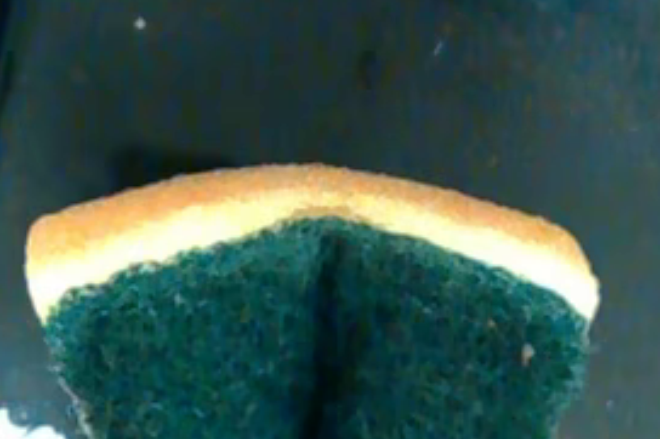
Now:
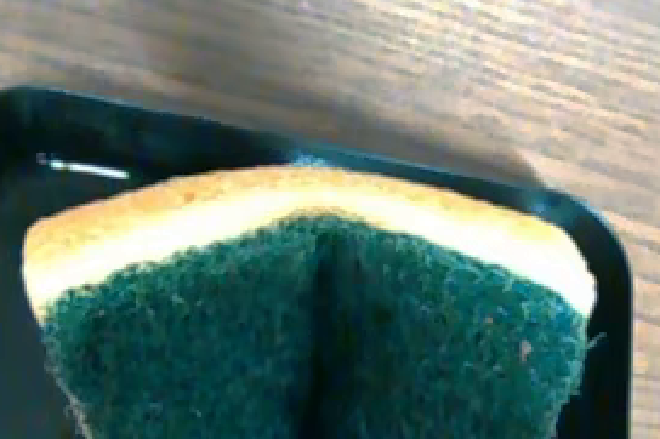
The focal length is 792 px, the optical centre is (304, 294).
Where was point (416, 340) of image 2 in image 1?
moved
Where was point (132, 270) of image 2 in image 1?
moved
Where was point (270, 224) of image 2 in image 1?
moved
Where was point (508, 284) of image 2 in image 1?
moved
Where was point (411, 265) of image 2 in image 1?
moved
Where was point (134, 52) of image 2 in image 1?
out of view
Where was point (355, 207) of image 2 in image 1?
moved
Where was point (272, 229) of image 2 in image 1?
moved
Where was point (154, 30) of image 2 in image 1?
out of view
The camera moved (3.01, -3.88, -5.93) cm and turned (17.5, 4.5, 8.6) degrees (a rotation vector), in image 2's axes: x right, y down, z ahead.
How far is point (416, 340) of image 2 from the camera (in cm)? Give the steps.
In image 1: it moved, so can't triangulate
Depth: about 7.6 cm
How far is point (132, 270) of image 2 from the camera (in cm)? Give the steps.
In image 1: it moved, so can't triangulate
Depth: about 7.2 cm
